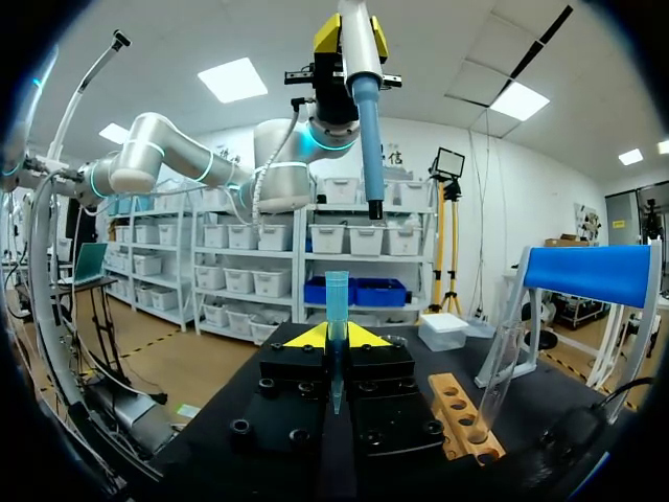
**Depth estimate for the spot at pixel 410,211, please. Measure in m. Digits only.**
1.787

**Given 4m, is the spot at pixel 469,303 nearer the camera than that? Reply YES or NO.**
YES

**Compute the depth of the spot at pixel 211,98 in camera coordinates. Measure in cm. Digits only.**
183.0

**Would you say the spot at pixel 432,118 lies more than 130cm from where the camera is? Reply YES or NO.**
YES

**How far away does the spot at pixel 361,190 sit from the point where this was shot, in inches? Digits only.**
78.0

